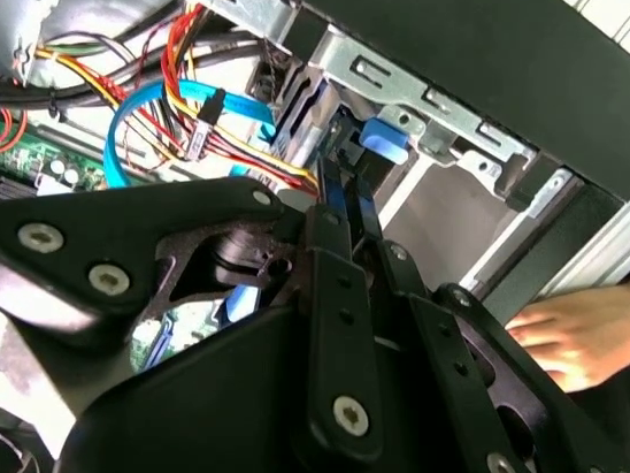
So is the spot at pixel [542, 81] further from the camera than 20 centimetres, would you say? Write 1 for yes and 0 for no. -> 0
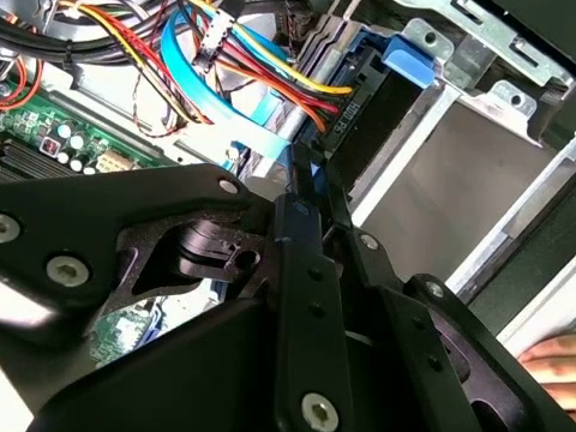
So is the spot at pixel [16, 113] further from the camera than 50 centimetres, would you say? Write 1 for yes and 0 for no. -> 0
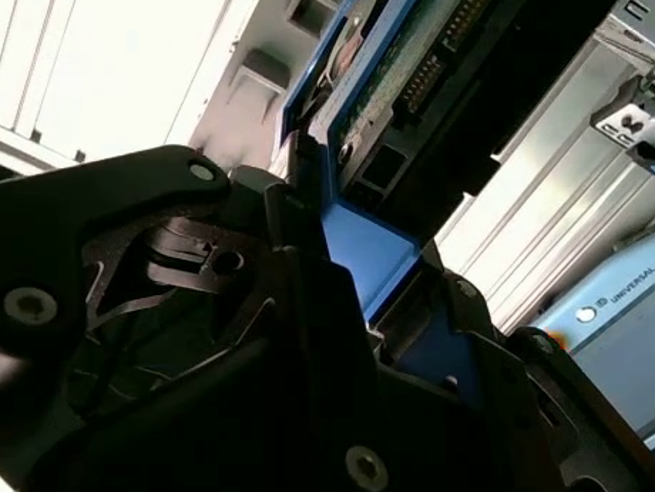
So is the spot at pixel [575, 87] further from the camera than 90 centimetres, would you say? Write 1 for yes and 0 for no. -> 0
